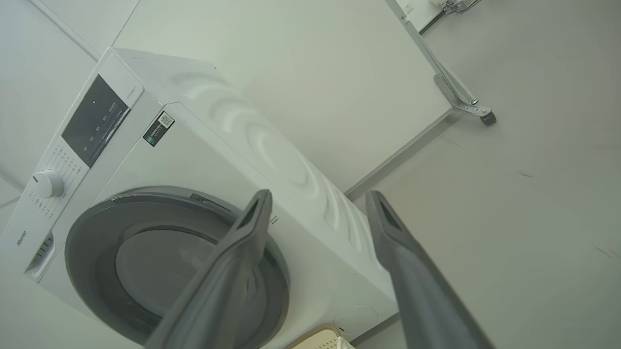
Operator: Which of the spot at (547,201) or the spot at (353,75) is the shorter distance from the camera?
Robot: The spot at (547,201).
Operator: Check: the spot at (487,133) nearer than 0.4 m to camera? Yes or no?
Robot: No.
Operator: Calculate the distance from the spot at (265,85) to the spot at (419,106). Give it in m.
Robot: 0.612 m.
Operator: Find the distance between the spot at (419,106) and the camera. Give it in m.
Robot: 1.000 m.
